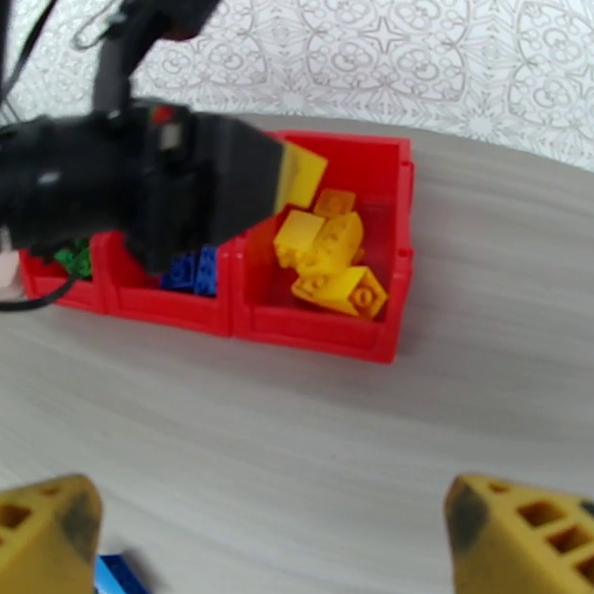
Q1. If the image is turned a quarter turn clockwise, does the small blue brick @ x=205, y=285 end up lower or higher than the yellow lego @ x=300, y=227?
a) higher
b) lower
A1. a) higher

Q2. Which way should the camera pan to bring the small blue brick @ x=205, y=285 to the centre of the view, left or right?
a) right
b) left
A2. b) left

